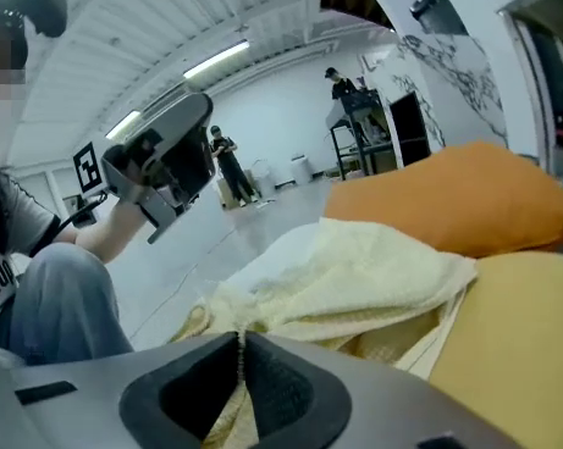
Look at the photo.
Need to know the nearer one: the spot at pixel <235, 168> or the spot at pixel <166, 271>. Answer in JSON.
Answer:
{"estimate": "spot at pixel <166, 271>"}
Depth estimate for the spot at pixel <176, 253>, please. Give it in m. Answer in JSON.
Answer:
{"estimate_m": 1.44}
The spot at pixel <216, 117> is it farther from camera than the spot at pixel <97, 105>? Answer in JSON.
Answer:
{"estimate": true}
How much is the distance from the spot at pixel <216, 117> to the spot at pixel <176, 253> in m? Answer in JSON.
Answer:
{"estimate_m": 3.59}
What distance separates the spot at pixel <219, 148> from the camera in m? Answer in JSON.
Answer:
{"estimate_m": 3.15}
Tell me how far into the scene the spot at pixel <349, 137> sits, measured from the camera. Give it in m. Answer in JSON.
Answer:
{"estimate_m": 3.60}
